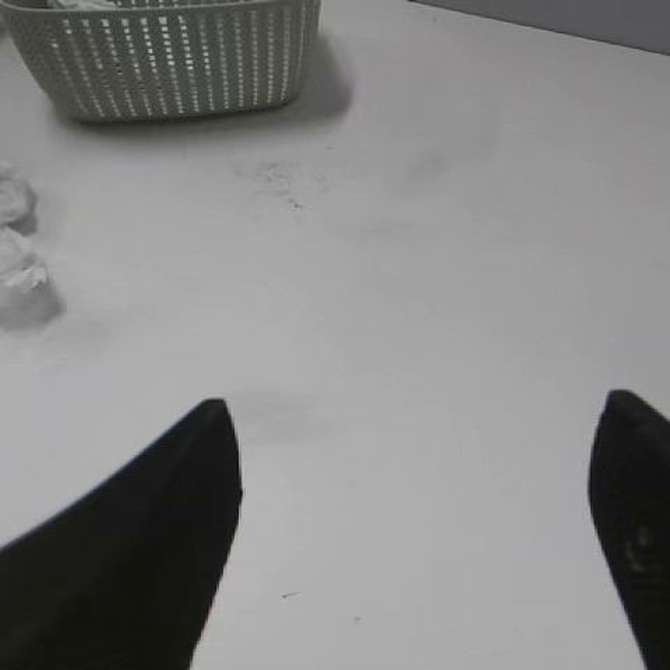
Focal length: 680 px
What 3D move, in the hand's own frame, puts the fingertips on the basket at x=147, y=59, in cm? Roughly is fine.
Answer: left by 17 cm, up by 4 cm and forward by 37 cm
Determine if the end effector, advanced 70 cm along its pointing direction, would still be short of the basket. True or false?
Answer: false
